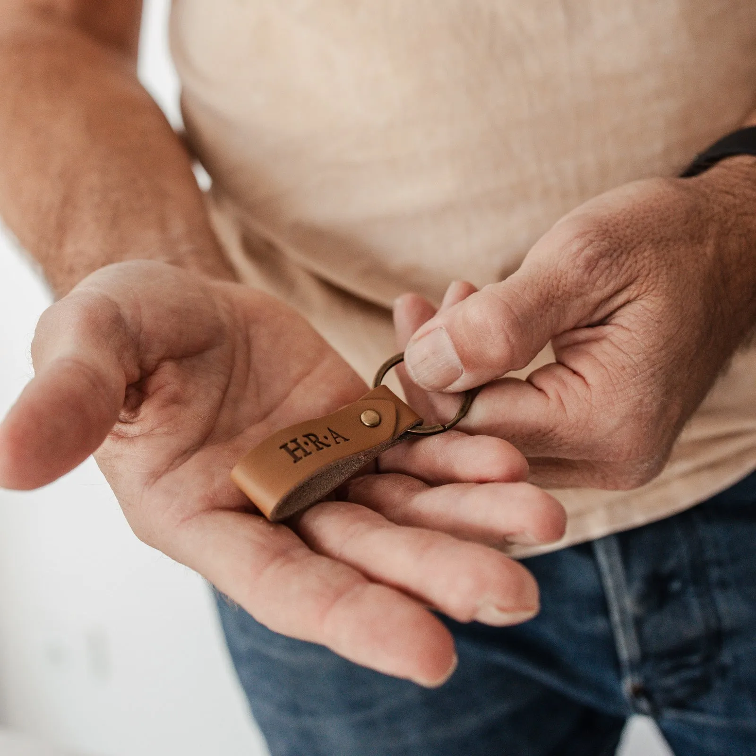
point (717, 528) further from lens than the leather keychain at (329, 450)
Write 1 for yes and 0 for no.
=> 1
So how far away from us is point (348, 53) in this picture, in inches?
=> Approx. 13.4 in.
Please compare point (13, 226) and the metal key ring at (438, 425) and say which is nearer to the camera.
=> The metal key ring at (438, 425).
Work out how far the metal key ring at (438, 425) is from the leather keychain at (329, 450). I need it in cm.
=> Approx. 3.5 cm.
